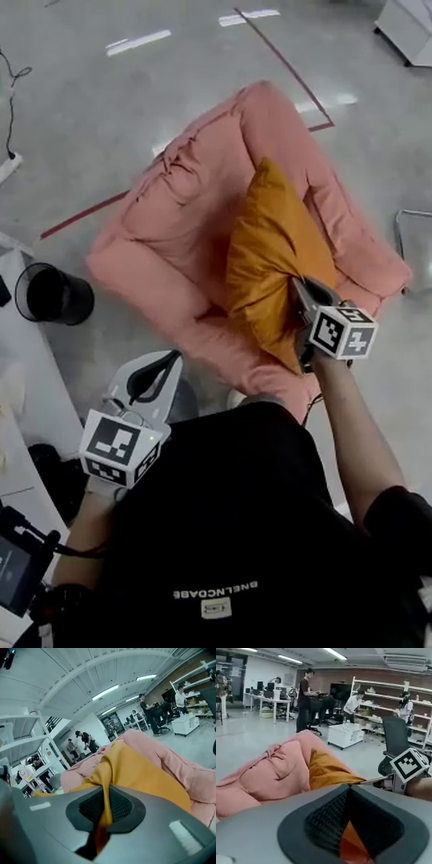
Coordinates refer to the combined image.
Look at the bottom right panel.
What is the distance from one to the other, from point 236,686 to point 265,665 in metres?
1.66

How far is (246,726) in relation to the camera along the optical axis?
3199 millimetres

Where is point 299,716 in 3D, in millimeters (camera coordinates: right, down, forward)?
(-580, -897, 2773)

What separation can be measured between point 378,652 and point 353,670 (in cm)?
179.9

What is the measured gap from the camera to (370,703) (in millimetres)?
3864

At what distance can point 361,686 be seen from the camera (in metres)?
4.21

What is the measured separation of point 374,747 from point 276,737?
2.43 metres

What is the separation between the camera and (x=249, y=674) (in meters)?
4.58

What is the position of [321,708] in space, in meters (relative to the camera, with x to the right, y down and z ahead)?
(-0.100, -1.213, 3.005)

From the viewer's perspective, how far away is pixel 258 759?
0.44m

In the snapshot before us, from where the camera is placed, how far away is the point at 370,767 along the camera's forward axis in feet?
7.02

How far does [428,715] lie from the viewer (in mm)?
2942

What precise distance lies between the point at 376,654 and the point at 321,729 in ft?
10.03

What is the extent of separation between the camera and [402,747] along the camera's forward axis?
124.2 centimetres

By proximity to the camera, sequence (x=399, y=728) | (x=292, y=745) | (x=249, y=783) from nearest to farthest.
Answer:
1. (x=249, y=783)
2. (x=292, y=745)
3. (x=399, y=728)

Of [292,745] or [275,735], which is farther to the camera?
[275,735]

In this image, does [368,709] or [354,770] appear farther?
[368,709]

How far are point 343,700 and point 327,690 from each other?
3.820ft

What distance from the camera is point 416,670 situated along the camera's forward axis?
8.970 ft

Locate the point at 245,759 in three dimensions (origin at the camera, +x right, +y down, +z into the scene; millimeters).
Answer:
(-1285, 104, 1973)

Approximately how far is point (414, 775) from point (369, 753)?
251.8cm

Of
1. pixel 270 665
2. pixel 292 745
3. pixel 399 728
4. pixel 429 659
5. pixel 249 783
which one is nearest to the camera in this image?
pixel 249 783

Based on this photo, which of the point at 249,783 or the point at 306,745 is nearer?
the point at 249,783
